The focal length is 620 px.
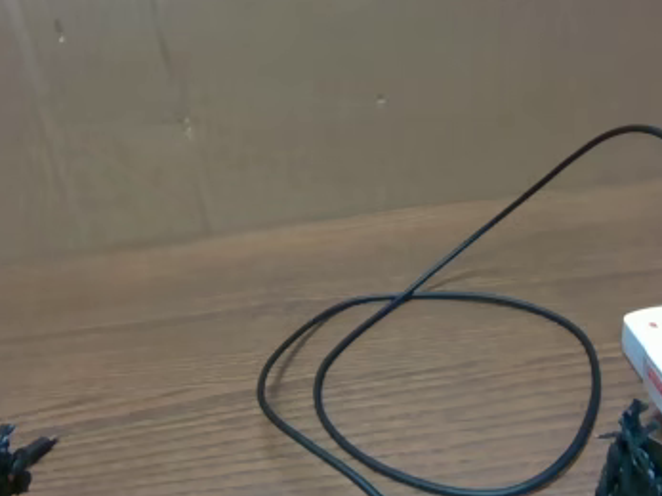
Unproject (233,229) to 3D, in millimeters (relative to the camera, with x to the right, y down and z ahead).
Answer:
(-105, -20, 660)

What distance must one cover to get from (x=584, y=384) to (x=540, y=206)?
0.829 ft

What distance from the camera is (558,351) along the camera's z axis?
0.400 meters

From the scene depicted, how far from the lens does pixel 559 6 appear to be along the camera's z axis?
1.816 feet

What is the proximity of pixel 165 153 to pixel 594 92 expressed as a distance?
422 mm

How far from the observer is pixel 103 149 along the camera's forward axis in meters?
0.628

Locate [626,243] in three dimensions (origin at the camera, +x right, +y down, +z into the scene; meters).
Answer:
(0.237, -0.004, 0.506)

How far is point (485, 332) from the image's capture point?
0.428 meters

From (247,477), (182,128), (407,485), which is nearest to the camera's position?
(407,485)

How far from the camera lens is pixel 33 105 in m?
0.611

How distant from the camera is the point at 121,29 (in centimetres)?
57.6

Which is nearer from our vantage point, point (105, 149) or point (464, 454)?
point (464, 454)

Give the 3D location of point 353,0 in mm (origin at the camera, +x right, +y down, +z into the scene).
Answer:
(20, -224, 557)

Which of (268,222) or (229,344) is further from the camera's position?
(268,222)

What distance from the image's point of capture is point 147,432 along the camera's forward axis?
39.2cm

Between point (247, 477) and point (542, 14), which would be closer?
point (247, 477)

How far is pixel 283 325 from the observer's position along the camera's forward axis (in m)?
0.478

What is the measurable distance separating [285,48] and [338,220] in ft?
0.583

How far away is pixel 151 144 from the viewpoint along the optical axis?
2.043 feet

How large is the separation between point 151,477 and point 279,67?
38.6 cm

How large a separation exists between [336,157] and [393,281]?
0.549ft

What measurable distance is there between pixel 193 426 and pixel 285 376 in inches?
2.71

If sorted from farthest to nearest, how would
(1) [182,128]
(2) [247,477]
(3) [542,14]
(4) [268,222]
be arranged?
(4) [268,222]
(1) [182,128]
(3) [542,14]
(2) [247,477]
